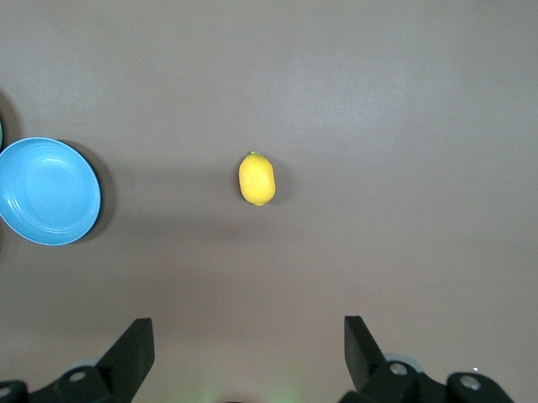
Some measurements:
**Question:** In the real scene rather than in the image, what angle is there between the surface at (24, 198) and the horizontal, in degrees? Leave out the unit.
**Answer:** 18

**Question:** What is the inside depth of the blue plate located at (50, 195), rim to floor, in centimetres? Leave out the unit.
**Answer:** 1.8

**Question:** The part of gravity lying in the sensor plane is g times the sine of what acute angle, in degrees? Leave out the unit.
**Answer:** 12

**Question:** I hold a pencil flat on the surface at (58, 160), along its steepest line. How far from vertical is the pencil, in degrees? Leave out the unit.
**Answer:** 86

